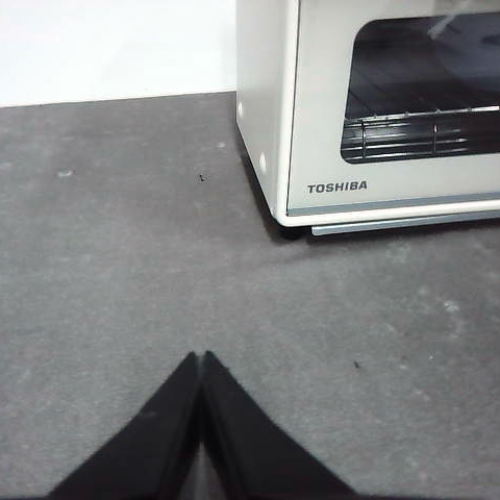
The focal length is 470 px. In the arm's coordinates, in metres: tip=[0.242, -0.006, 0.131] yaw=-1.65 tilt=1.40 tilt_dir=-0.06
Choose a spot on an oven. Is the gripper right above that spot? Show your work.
Oven: at (319, 125)
Spot straight below the gripper: below the image
Gap right in the image ≈ 0.074 m
Gap up in the image ≈ 0.210 m
Image right, in the arm's axes = (cos(yaw), sin(yaw)) = (cos(-1.65), sin(-1.65)) = (-0.079, -0.997)
Image up, in the arm's axes = (-sin(yaw), cos(yaw)) = (0.997, -0.079)
Move = gap right × image right + gap up × image up = 0.074 × (-0.079, -0.997) + 0.210 × (0.997, -0.079) = (0.204, -0.090) m
Goal = tip + move = (0.242, -0.006) + (0.204, -0.090) = (0.446, -0.096) m
Length of the move = √(0.204² + (-0.090)²) = 0.223 m
Lined up (within 0.02 m)? 0.223 ≥ 0.02, so no
